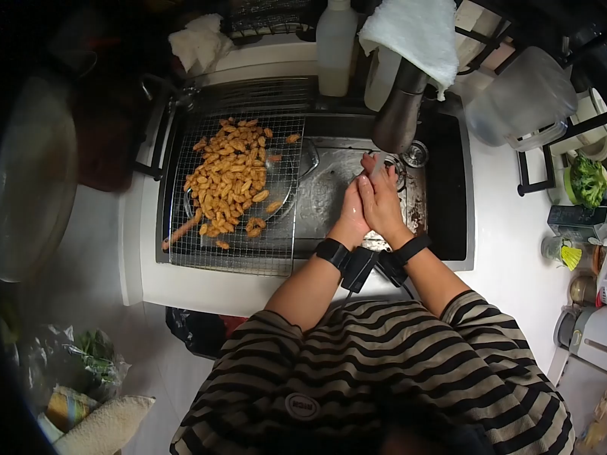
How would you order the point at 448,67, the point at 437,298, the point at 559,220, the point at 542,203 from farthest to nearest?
1. the point at 542,203
2. the point at 559,220
3. the point at 437,298
4. the point at 448,67

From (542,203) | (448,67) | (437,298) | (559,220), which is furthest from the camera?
(542,203)

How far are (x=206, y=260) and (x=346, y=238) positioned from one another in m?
0.298

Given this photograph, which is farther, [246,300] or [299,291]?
[246,300]

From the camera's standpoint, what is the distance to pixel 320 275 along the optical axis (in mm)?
342

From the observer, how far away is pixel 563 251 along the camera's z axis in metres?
0.309

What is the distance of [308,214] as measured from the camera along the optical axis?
0.645 metres

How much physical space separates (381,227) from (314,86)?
35.2 cm

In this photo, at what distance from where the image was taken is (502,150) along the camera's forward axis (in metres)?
0.403

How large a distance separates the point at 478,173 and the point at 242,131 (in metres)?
0.540

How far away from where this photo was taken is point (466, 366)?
0.535 feet

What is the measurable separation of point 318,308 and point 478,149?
19.79 inches

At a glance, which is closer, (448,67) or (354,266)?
(448,67)

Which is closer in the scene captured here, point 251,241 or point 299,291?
point 299,291

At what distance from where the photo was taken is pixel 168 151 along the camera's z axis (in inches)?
19.46

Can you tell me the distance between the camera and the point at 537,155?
364mm

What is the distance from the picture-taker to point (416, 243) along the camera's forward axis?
33.3 cm

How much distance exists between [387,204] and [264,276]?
27.2 centimetres

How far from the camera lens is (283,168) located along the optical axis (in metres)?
0.595

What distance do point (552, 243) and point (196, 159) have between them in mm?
908

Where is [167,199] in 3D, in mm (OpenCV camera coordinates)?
(-325, -70, 486)

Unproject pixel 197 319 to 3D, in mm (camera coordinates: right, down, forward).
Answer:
(-288, 231, 537)

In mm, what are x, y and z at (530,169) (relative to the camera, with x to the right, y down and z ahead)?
(570, -166, 370)
